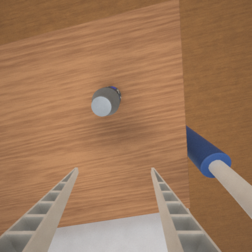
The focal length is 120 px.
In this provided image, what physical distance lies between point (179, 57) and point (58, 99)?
1.032ft

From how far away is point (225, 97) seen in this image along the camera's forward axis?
1.127 meters

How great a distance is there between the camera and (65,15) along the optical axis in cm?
92.3

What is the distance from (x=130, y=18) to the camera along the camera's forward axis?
0.264 m

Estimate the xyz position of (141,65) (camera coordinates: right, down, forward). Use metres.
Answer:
(0.037, -0.144, 0.295)

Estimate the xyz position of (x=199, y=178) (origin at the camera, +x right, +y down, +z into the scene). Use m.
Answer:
(0.849, 0.605, 1.433)

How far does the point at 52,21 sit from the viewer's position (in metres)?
0.935

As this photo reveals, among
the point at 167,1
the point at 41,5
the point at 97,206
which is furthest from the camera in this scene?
the point at 41,5

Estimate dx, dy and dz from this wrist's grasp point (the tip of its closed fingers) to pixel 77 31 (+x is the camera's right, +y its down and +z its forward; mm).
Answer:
(-93, -252, 142)

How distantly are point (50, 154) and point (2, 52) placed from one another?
27.6 centimetres

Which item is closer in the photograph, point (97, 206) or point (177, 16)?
point (177, 16)

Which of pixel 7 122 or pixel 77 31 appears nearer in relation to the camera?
pixel 77 31

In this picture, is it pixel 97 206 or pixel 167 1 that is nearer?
pixel 167 1

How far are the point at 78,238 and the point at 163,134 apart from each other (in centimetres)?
53.6

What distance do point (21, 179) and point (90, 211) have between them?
0.257 meters

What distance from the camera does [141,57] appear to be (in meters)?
0.289

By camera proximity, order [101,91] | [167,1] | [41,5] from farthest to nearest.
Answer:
[41,5] > [167,1] > [101,91]

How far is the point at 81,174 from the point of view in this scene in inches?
15.76

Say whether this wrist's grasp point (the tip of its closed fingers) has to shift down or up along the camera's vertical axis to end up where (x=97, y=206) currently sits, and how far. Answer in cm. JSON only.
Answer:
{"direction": "down", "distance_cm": 24.3}

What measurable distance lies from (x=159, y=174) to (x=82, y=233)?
41.9cm

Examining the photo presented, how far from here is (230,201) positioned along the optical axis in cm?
155.5

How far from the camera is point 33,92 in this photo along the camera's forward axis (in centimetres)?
31.5

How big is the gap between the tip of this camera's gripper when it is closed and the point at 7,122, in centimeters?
38.3

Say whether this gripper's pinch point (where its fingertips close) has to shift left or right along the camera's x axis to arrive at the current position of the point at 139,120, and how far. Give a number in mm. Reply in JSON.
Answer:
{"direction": "right", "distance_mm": 48}

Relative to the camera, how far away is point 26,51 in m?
0.284

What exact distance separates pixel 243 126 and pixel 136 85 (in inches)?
57.08

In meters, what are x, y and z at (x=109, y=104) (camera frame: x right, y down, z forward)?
(-0.024, -0.032, 0.184)
